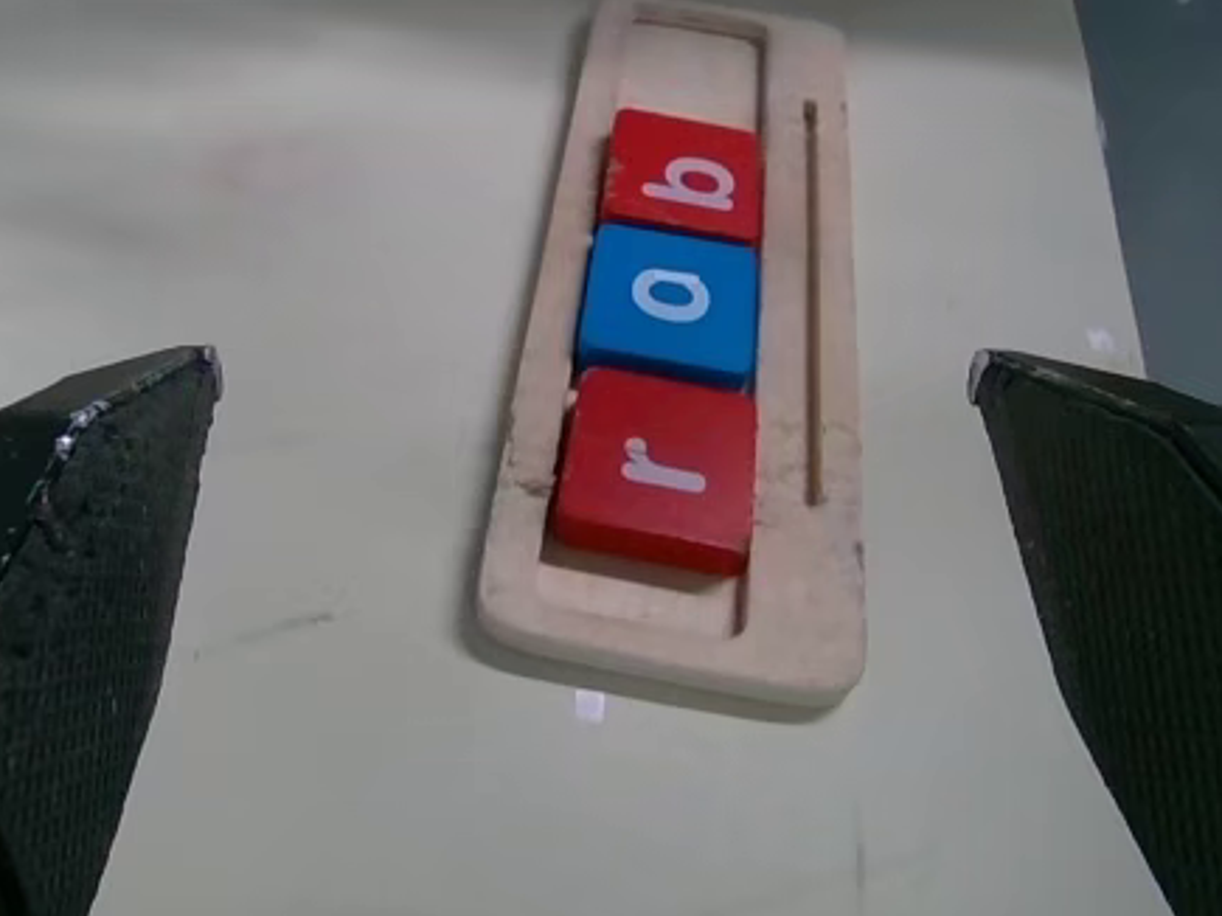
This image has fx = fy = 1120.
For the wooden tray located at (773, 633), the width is 0.06 meters.
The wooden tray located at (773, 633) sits 0.17 meters from the camera.
